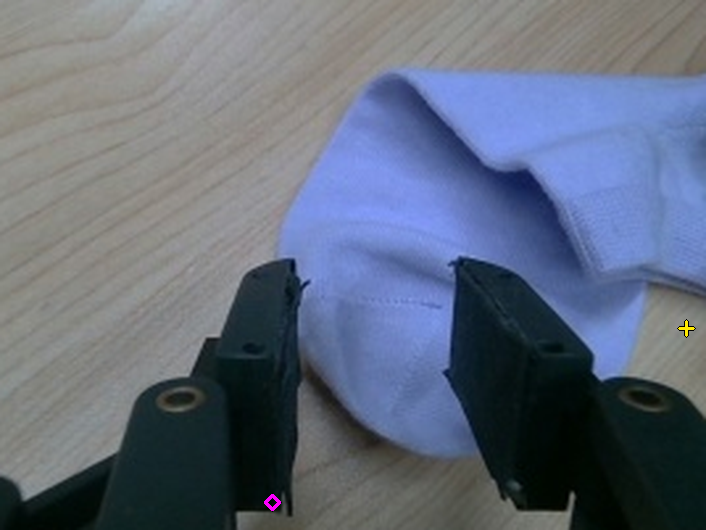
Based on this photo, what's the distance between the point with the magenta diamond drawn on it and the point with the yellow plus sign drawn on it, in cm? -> 10.7
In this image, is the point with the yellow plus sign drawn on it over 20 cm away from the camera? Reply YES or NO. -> NO
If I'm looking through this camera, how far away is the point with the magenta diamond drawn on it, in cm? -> 7.5
